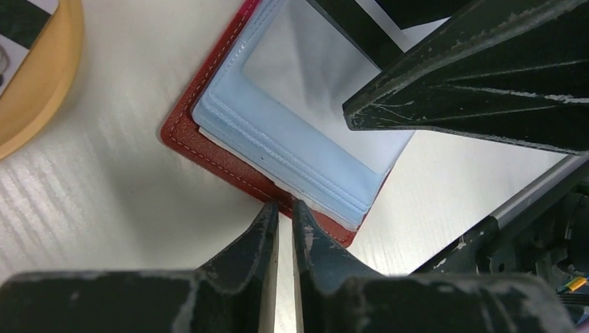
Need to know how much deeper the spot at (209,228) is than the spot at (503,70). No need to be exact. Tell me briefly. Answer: 4 cm more distance.
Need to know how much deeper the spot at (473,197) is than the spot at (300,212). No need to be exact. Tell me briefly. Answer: 9 cm more distance.
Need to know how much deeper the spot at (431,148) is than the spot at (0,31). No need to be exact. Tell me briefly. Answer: 10 cm more distance.
